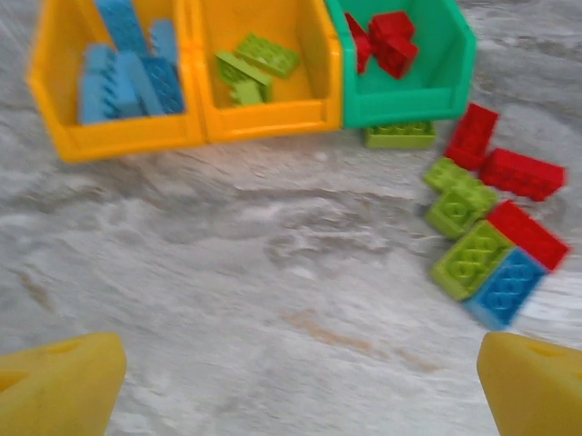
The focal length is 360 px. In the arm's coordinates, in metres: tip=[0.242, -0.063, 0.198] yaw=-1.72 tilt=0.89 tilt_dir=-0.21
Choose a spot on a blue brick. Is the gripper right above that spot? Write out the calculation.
Blue brick: pixel (497, 300)
Where the gripper would land: (282, 374)
Gap right in the image ≈ 0.164 m
Gap up in the image ≈ 0.052 m
Image right, in the arm's axes = (cos(yaw), sin(yaw)) = (cos(-1.72), sin(-1.72)) = (-0.149, -0.989)
Image up, in the arm's axes = (-sin(yaw), cos(yaw)) = (0.989, -0.149)
Move = gap right × image right + gap up × image up = 0.164 × (-0.149, -0.989) + 0.052 × (0.989, -0.149) = (0.027, -0.170) m
Target = tip + move = (0.242, -0.063) + (0.027, -0.170) = (0.269, -0.233) m
Length of the move = √(0.027² + (-0.170)²) = 0.172 m
Lined up (within 0.02 m)? 0.172 ≥ 0.02, so no
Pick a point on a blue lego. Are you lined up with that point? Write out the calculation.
Blue lego: pixel (162, 34)
Where the gripper would land: (282, 374)
Gap right in the image ≈ -0.123 m
Gap up in the image ≈ 0.302 m
Image right, in the arm's axes = (cos(yaw), sin(yaw)) = (cos(-1.72), sin(-1.72)) = (-0.149, -0.989)
Image up, in the arm's axes = (-sin(yaw), cos(yaw)) = (0.989, -0.149)
Move = gap right × image right + gap up × image up = -0.123 × (-0.149, -0.989) + 0.302 × (0.989, -0.149) = (0.317, 0.077) m
Target = tip + move = (0.242, -0.063) + (0.317, 0.077) = (0.559, 0.014) m
Length of the move = √(0.317² + 0.077²) = 0.326 m
Lined up (within 0.02 m)? 0.326 ≥ 0.02, so no
